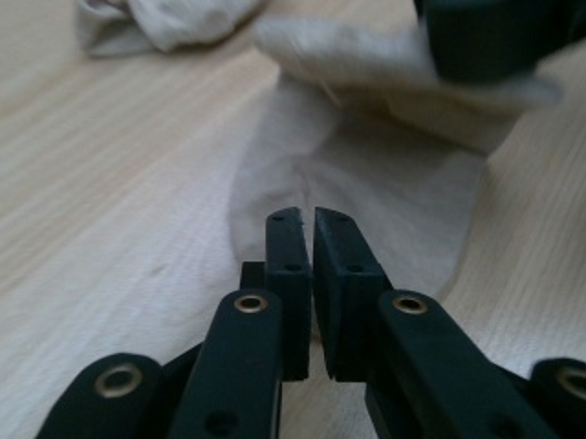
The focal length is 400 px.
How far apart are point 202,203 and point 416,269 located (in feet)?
0.24

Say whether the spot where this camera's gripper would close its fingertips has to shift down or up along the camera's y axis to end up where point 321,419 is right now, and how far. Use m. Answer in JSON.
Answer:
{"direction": "down", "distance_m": 0.047}

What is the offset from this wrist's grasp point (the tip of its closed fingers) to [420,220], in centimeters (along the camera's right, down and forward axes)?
(3.7, -0.6, 1.6)

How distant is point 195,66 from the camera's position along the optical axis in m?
0.17

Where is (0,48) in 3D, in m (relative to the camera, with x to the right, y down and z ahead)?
(-0.133, -0.078, 0.170)

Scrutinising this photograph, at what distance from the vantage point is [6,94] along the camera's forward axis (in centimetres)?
15.6

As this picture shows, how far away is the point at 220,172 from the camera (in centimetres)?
14.3

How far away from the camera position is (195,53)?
0.17m

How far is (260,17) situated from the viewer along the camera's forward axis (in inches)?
7.50

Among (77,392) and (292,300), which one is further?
(292,300)

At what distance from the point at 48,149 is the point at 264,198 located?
0.283 feet

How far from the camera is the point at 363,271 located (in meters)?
0.07

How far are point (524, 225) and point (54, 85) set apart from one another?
0.627 ft

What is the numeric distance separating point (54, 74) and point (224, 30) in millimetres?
76

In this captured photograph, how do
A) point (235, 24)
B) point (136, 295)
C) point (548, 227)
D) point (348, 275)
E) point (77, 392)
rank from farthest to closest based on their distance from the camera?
point (235, 24), point (548, 227), point (136, 295), point (348, 275), point (77, 392)

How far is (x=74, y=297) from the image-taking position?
116 millimetres

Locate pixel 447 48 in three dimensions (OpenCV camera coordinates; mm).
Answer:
(29, -33, 77)

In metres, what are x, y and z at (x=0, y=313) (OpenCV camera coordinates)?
(-0.087, 0.028, 0.112)

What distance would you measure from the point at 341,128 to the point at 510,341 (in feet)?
0.30

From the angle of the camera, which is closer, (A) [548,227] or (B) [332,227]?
(B) [332,227]

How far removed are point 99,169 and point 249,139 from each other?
0.06 metres

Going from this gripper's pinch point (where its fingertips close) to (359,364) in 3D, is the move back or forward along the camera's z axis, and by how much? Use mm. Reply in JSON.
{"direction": "back", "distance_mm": 36}

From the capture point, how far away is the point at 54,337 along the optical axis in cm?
11.0

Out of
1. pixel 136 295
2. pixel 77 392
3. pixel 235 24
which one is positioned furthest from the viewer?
pixel 235 24

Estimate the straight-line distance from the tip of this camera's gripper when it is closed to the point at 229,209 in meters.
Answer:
0.04

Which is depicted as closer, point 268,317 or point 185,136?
point 268,317

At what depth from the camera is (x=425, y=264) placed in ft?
0.39
